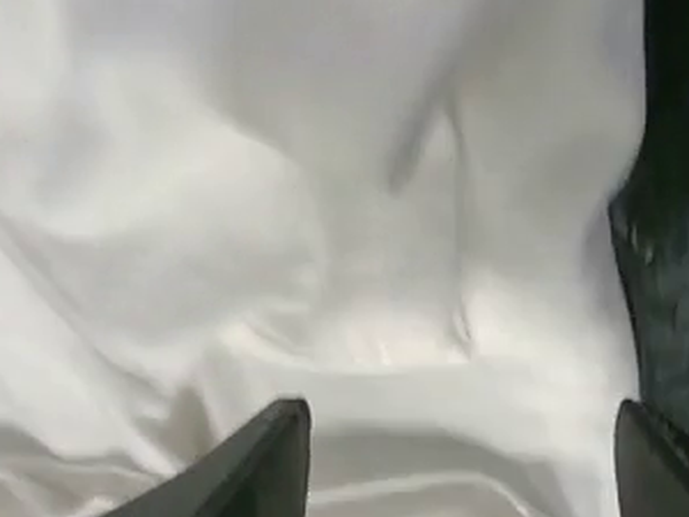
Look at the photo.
Which of the spot at (575,53) and the spot at (182,129) is the camera farther from? Reply in plain English.
Answer: I think the spot at (182,129).
Report the point-to-point distance between the spot at (575,53) and the spot at (203,76). Roughly is fine. Reply in plain English.
Answer: My estimate is 72mm.
How far back from the lens is the spot at (79,93)? Roughly is fine. Reply in plain English.
Answer: Roughly 190mm.
Which object, the spot at (111,437) or the spot at (203,76), has more distance to the camera? Reply in plain English.
Answer: Looks like the spot at (111,437).
Tell me the distance from the viewpoint to the spot at (483,283). Roughly is fine. Reply in plain English.
Answer: Roughly 180mm from the viewpoint.
What is the distance between the camera and the spot at (90,198)? Roughly is fine. Reply in plain English.
Answer: Estimated at 206mm.
